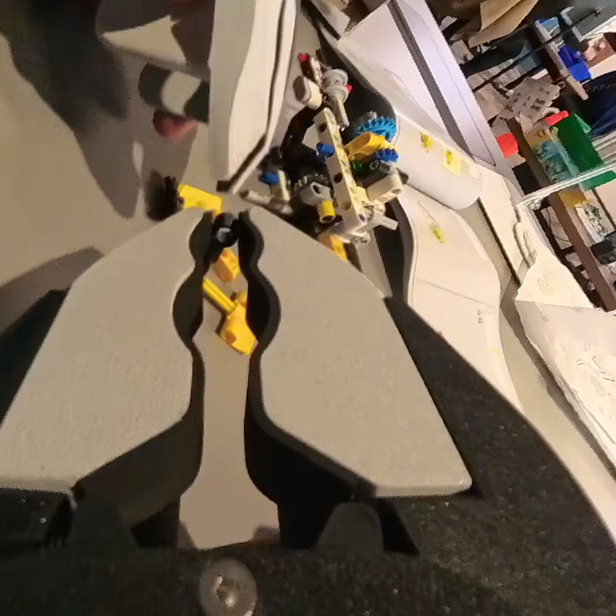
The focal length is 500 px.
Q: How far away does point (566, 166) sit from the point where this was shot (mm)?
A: 1633 mm or so.
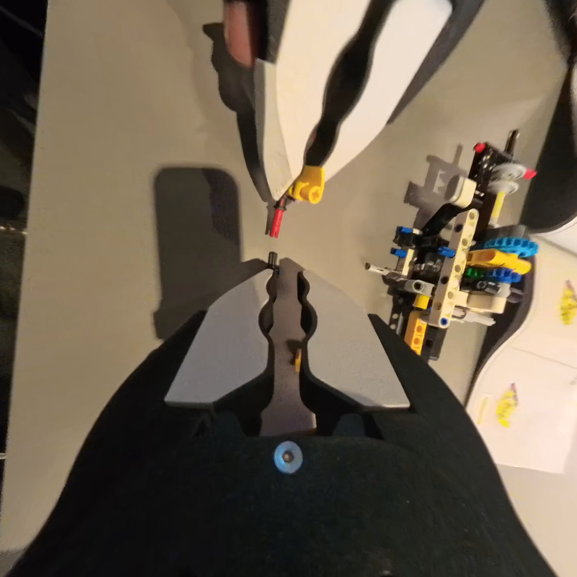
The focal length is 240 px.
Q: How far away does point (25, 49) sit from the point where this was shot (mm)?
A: 128 mm or so.
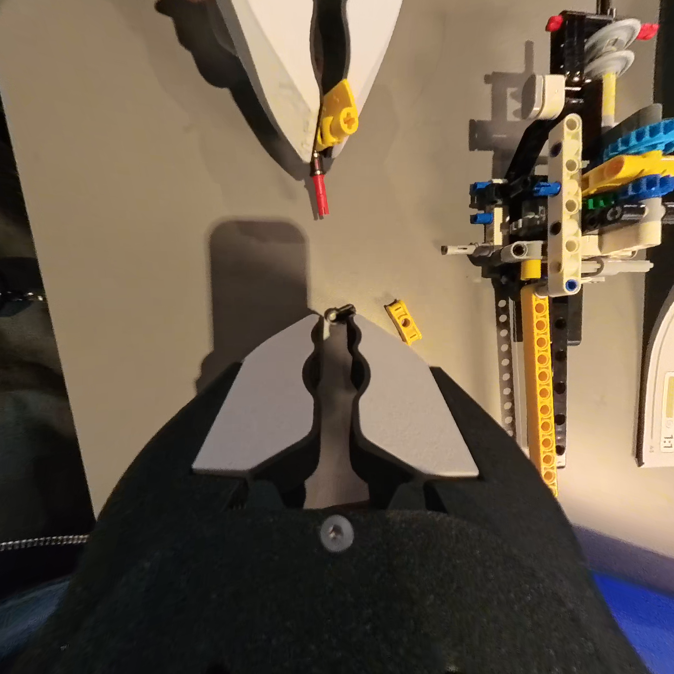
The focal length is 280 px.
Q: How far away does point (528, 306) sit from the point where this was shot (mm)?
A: 134 mm or so.
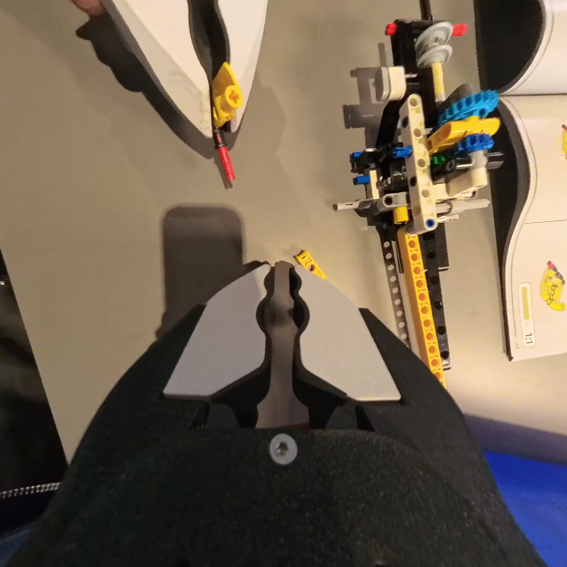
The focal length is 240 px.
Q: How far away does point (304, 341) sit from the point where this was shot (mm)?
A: 80 mm or so.
